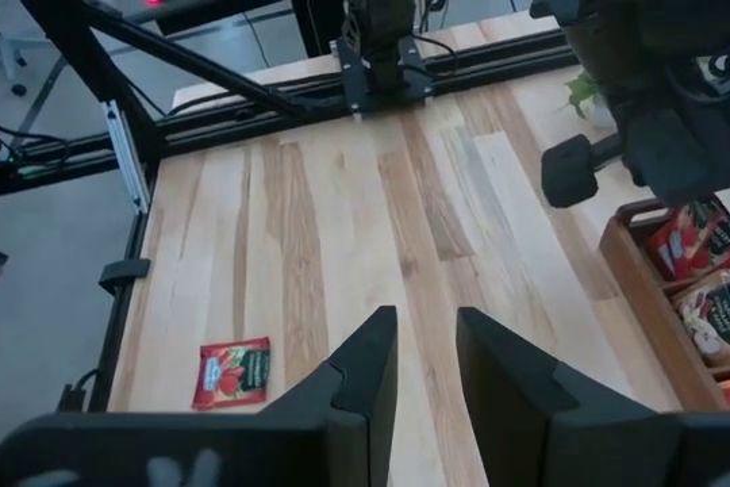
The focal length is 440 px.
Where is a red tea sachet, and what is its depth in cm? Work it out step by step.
Position in the image: (235, 363)
Endpoints: (199, 377), (268, 369)
Apparent size = sqrt((268 - 199)**2 + (377 - 369)**2) = 69 px
Physical size ~ 7.1 cm
Distance = focal length * physical size / apparent size = 440 * 7.1 / 69 = 45.3 cm
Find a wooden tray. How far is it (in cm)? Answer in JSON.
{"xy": [641, 217], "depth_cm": 46.2}
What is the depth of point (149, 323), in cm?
48.8
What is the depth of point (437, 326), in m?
0.439
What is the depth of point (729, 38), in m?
0.203
